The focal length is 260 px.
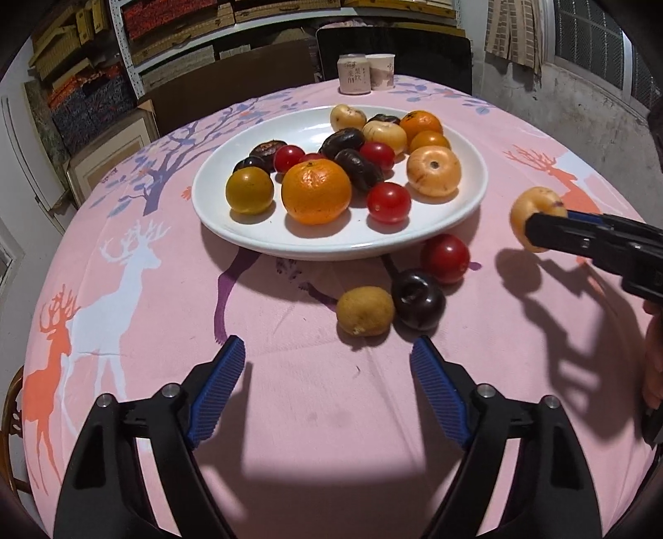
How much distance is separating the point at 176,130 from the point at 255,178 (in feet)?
1.626

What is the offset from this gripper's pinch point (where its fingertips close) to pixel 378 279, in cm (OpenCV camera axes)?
(3.1, -3.1, 2.4)

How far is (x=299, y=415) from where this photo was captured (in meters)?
0.111

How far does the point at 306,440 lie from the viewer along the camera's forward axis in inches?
4.06

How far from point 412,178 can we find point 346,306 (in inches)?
4.59

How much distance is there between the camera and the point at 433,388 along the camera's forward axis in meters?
0.087

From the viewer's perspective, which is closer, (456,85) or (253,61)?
(253,61)

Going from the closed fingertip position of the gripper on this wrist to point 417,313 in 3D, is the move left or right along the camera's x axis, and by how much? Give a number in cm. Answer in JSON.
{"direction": "right", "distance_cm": 4.4}

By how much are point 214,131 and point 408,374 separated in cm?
49.2

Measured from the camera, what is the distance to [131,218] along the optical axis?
0.795ft

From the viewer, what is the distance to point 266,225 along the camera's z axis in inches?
7.18

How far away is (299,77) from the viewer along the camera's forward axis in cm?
101.0

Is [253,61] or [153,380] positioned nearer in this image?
[153,380]

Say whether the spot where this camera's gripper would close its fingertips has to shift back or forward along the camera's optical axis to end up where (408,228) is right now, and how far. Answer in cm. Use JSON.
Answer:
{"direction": "forward", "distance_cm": 3.3}

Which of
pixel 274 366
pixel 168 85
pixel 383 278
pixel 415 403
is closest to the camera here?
pixel 415 403

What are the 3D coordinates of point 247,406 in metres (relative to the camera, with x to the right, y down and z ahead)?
(-0.042, 0.070, 0.115)

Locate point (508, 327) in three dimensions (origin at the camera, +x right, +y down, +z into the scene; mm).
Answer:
(108, 32, 122)

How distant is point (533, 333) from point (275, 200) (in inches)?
8.44

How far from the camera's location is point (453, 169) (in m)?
0.163

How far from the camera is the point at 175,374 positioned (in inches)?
5.00

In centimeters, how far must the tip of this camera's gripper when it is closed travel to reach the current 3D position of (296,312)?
2.8

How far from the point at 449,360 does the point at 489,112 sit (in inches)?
18.09

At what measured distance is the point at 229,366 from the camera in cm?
9.7

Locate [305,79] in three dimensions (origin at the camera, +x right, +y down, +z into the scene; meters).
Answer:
(-0.113, -0.992, 1.028)

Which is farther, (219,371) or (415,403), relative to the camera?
(415,403)

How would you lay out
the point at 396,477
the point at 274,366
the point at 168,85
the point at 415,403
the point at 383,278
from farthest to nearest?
the point at 168,85, the point at 383,278, the point at 274,366, the point at 415,403, the point at 396,477

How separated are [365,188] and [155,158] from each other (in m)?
0.427
